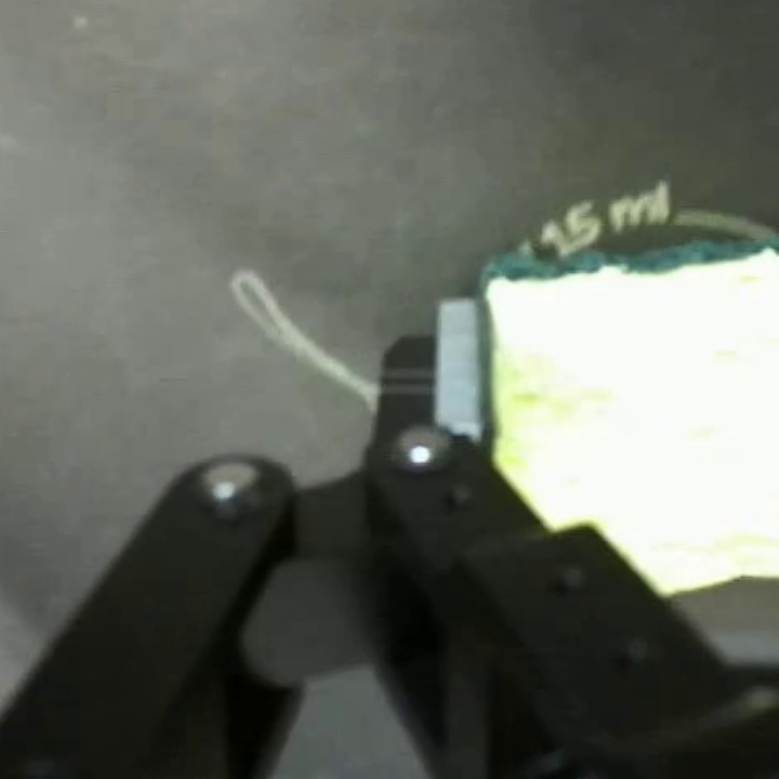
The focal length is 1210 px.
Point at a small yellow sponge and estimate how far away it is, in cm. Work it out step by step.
Location: (723, 405)
Endpoints: (731, 258), (744, 579)
Span in pixels = √((744 - 731)² + (579 - 258)²) = 321 px
Actual span ≈ 4.4 cm
Depth = focal length · actual span / span in pixels = 1210 · 4.4 / 321 = 16.6 cm
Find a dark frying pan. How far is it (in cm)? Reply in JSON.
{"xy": [163, 142], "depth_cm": 16.5}
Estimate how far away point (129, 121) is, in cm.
16.4
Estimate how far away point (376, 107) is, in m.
0.161
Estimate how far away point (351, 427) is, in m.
0.185
